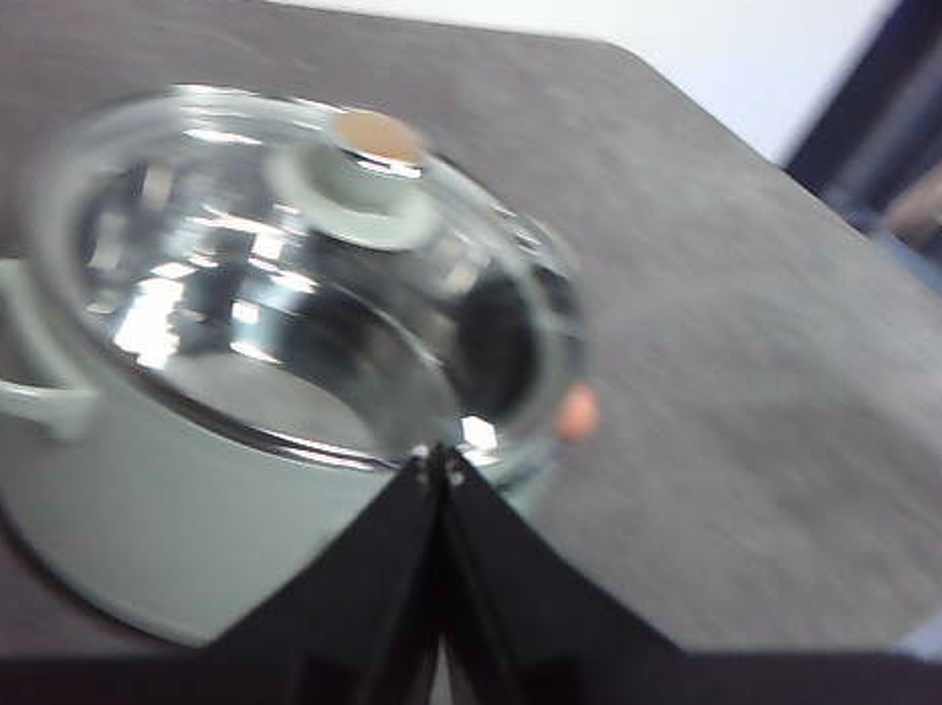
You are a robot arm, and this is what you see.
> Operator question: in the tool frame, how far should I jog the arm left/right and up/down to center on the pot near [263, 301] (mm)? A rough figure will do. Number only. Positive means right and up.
-89, -96
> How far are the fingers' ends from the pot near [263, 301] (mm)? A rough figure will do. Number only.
349
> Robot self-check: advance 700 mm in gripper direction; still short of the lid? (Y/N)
N
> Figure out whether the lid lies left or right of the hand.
left
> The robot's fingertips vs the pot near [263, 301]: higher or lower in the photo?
lower
